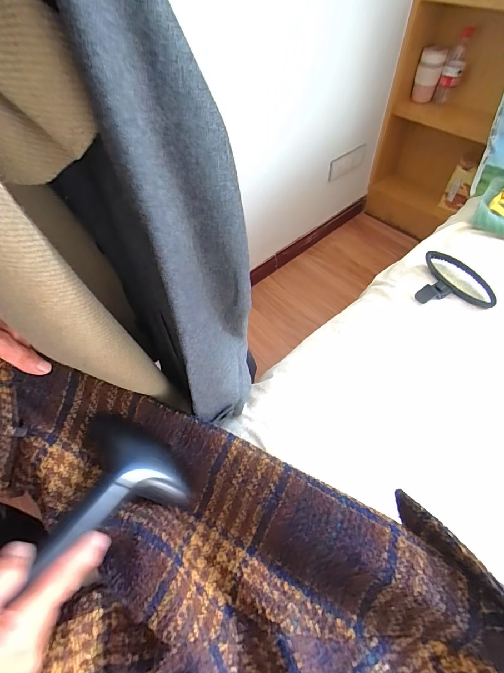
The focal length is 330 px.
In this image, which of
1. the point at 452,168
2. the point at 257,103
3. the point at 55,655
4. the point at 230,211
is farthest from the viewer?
the point at 452,168

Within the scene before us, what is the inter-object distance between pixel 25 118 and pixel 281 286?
1131mm

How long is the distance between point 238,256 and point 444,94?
4.318 ft

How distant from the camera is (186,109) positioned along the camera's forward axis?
0.213 meters

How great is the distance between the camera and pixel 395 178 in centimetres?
136.3

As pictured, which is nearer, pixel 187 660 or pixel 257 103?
pixel 187 660

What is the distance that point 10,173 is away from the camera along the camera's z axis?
0.224 meters

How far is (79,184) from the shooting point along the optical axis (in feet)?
0.976

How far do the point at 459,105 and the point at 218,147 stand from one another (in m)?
1.281

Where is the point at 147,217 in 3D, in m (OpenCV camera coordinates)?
(-0.067, -0.076, 0.210)

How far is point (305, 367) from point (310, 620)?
12.69 inches

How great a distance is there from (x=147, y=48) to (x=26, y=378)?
36.0 cm

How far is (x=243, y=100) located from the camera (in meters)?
0.699

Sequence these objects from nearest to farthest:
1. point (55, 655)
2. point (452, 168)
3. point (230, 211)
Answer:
point (230, 211), point (55, 655), point (452, 168)

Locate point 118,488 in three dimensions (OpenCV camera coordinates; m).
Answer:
(-0.145, 0.164, 0.353)

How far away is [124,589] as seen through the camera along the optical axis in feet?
1.111

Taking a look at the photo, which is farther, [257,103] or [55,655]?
[257,103]

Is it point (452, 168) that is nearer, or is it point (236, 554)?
point (236, 554)

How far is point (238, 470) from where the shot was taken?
1.265ft

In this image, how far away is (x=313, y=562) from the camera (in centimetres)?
36.2

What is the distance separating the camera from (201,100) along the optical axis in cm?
21.4

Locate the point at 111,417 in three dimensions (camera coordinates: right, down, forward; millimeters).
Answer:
(-183, 106, 426)

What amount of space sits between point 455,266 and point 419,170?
883mm
